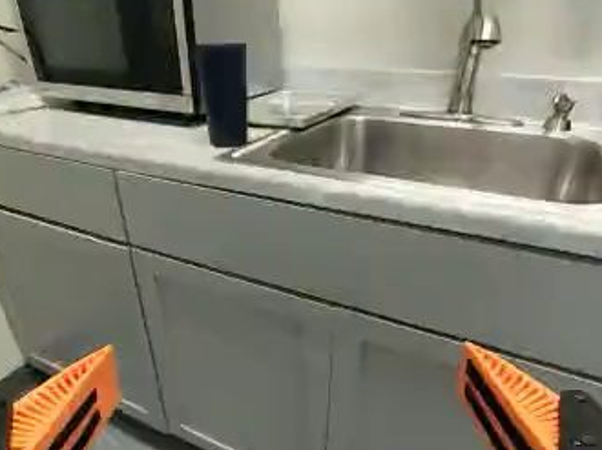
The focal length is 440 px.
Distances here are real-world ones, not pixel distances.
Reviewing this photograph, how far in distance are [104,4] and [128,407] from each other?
2.912 feet

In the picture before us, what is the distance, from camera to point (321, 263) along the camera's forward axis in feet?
2.07

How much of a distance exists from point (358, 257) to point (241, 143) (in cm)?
29.9

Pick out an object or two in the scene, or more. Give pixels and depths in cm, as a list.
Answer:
- sink (469, 161): 90.4 cm
- table (101, 137): 82.2 cm
- dark upright cup (221, 95): 71.2 cm

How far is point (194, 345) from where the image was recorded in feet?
2.71

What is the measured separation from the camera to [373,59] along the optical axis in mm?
1079

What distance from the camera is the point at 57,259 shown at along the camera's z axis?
91.7cm

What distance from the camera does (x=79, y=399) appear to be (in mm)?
142

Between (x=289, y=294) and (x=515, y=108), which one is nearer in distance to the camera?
(x=289, y=294)

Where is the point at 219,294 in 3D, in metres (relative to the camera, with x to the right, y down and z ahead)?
(-0.142, 0.124, 0.745)

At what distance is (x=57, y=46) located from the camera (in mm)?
947

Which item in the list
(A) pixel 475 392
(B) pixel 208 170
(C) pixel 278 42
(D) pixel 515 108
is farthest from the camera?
(C) pixel 278 42

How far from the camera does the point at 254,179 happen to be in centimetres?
64.0

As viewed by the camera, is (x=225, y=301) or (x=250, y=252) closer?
(x=250, y=252)

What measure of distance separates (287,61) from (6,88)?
672 mm

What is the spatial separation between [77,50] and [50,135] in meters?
0.22

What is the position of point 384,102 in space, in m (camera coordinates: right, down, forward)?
(0.197, -0.285, 1.070)

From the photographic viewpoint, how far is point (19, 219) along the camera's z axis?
3.042 ft
